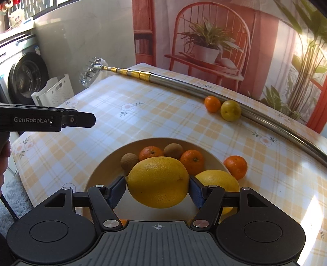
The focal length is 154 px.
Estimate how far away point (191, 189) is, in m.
0.117
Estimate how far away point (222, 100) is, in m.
0.328
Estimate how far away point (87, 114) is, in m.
0.169
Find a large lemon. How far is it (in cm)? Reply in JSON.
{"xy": [158, 181], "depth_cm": 11.7}
